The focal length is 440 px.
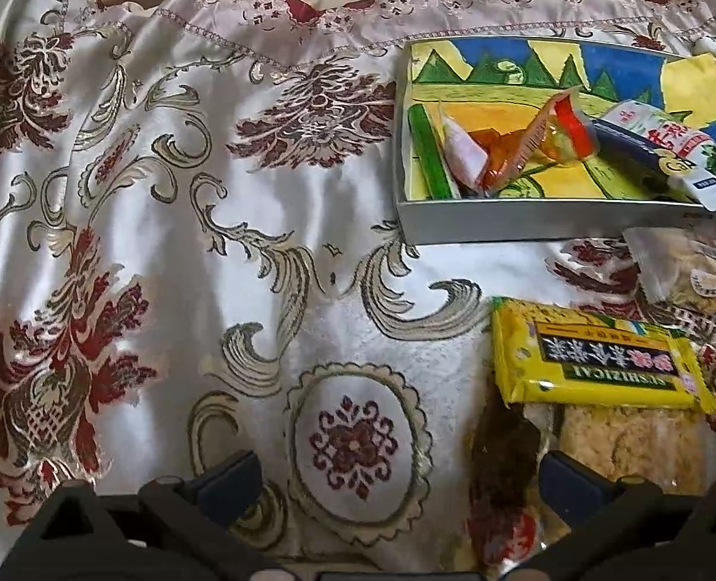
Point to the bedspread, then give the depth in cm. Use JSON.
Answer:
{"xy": [161, 247], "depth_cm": 22.9}

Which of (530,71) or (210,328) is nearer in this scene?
(210,328)

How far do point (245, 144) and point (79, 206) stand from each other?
0.149 m

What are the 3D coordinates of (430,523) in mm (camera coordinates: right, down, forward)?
(26, 88, 147)

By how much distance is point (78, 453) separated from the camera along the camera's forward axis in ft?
0.522

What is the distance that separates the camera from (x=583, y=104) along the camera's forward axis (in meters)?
0.327

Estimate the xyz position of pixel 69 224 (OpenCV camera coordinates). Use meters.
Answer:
(-0.224, -0.058, 0.281)

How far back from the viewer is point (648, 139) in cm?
27.2

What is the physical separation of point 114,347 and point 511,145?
25.1cm

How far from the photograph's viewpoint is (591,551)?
5.7 centimetres

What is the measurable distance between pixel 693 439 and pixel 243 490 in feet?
0.635

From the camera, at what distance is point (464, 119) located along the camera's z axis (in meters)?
0.331

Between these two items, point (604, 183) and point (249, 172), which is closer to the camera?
point (604, 183)

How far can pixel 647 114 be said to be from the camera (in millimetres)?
279

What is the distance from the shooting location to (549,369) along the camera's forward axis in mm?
157

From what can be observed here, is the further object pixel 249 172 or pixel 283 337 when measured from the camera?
pixel 249 172

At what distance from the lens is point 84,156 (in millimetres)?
310

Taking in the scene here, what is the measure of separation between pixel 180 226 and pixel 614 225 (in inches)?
10.29
